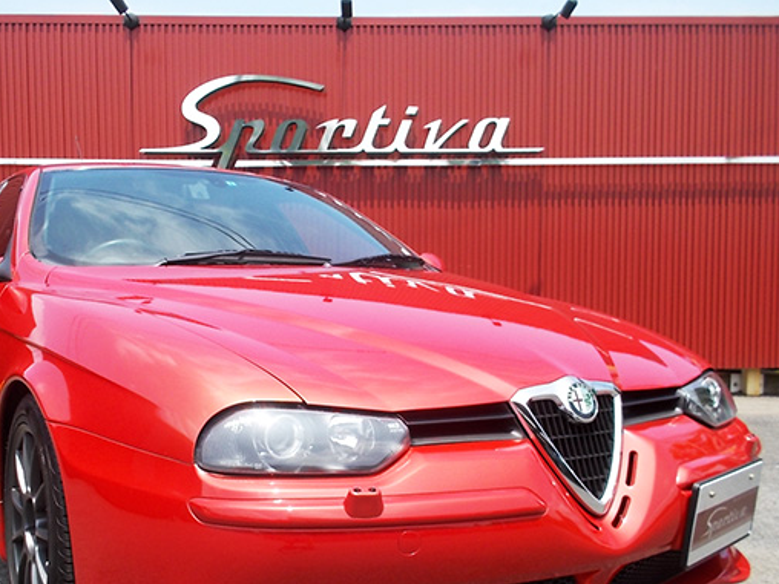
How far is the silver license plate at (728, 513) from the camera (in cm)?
171.7
